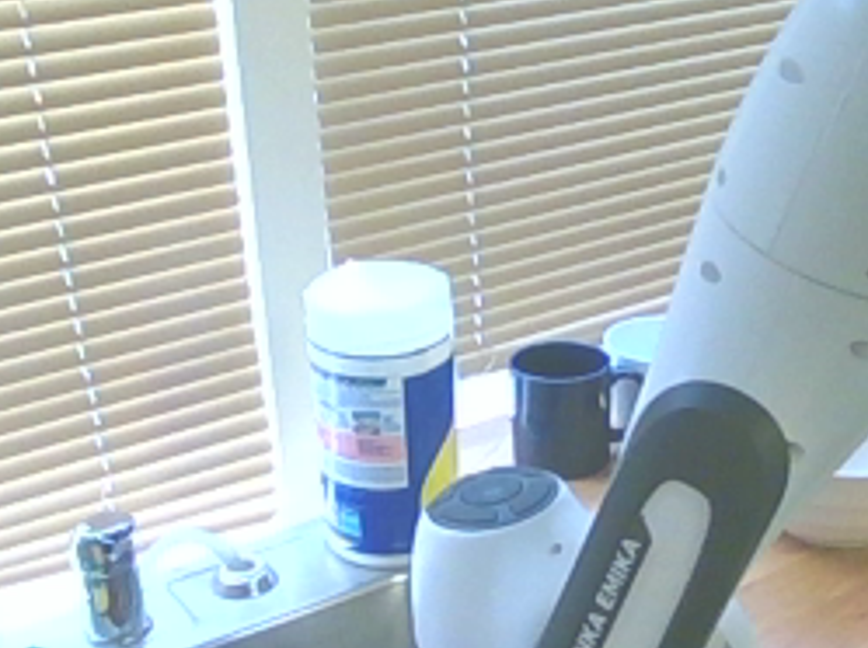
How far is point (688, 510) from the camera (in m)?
0.527
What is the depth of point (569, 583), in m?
0.564
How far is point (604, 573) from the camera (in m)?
0.550
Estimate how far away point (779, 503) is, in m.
0.526
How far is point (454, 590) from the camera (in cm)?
68.6
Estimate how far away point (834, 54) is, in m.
0.478
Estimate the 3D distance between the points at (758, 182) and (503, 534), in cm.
23.7
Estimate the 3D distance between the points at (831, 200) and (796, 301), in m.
0.041
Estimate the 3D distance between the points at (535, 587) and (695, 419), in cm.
19.1
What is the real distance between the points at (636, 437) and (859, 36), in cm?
16.8
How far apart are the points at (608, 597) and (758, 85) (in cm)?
20.7
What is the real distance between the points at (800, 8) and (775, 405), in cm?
14.6
